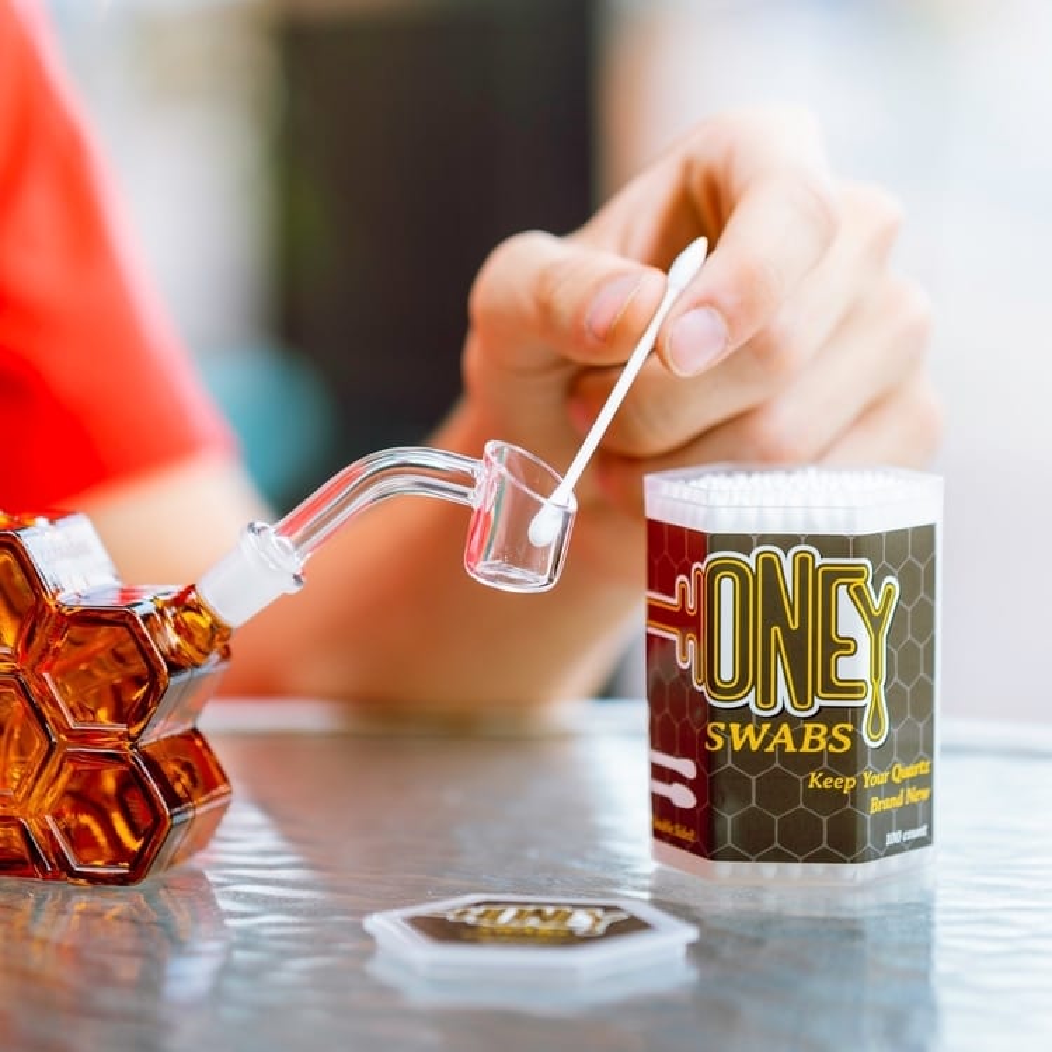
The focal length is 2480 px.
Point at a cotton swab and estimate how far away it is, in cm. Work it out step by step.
Pixel: (617, 394)
Endpoints: (536, 546), (702, 237)
Size in pixels = sqrt((702 - 536)^2 + (546 - 237)^2) = 351 px
Actual size ≈ 7.3 cm
Distance = focal length * actual size / size in pixels = 2480 * 7.3 / 351 = 51.6 cm
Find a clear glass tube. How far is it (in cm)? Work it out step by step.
Pixel: (408, 473)
Endpoints: (198, 582), (571, 495)
Size in pixels = sqrt((571 - 198)^2 + (582 - 495)^2) = 383 px
Actual size ≈ 7.9 cm
Distance = focal length * actual size / size in pixels = 2480 * 7.9 / 383 = 51.2 cm
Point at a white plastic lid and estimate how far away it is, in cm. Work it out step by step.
Pixel: (529, 936)
Endpoints: (366, 930), (695, 936)
Size in pixels = sqrt((695 - 366)^2 + (936 - 930)^2) = 329 px
Actual size ≈ 6.0 cm
Distance = focal length * actual size / size in pixels = 2480 * 6.0 / 329 = 45.2 cm
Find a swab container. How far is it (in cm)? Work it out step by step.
Pixel: (794, 671)
Endpoints: (794, 469), (797, 881)
Size in pixels = sqrt((797 - 794)^2 + (881 - 469)^2) = 412 px
Actual size ≈ 8.2 cm
Distance = focal length * actual size / size in pixels = 2480 * 8.2 / 412 = 49.4 cm
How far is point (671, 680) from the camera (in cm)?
51.2
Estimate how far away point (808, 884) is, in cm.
49.9
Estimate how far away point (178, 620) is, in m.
0.510
